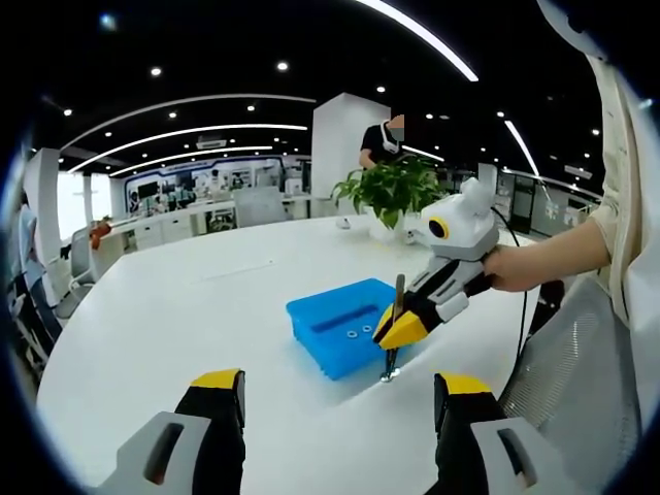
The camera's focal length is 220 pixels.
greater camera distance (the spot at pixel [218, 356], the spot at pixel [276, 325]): the spot at pixel [276, 325]
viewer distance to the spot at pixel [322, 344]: 22.3 centimetres
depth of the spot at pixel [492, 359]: 24.5 centimetres
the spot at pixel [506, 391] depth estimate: 18.9 centimetres
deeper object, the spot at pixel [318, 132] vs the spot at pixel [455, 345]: the spot at pixel [318, 132]
